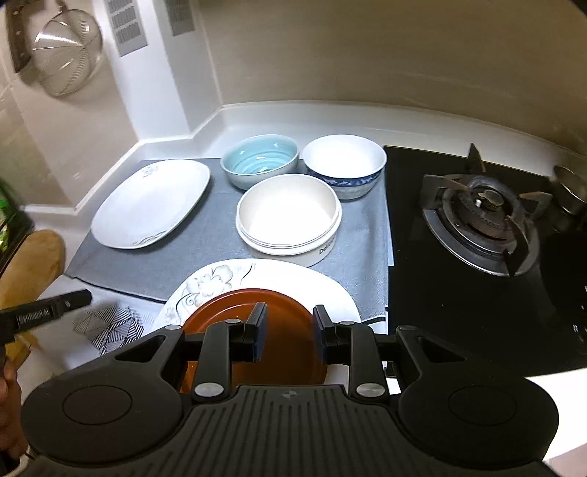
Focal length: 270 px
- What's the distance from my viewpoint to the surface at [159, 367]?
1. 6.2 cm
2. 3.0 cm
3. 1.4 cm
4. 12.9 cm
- 1
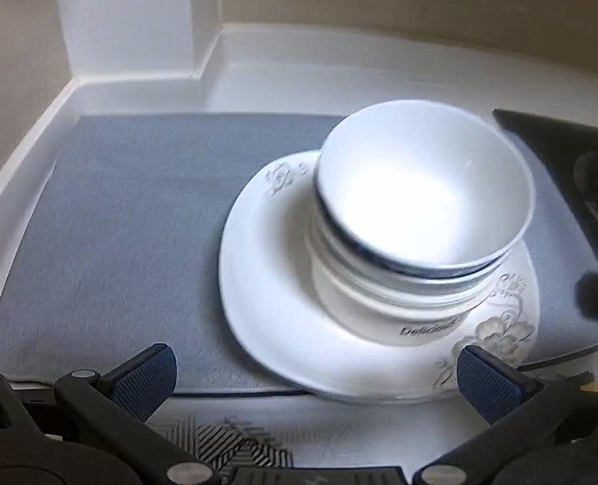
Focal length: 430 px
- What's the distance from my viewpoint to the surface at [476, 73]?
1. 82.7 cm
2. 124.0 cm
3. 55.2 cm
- 3
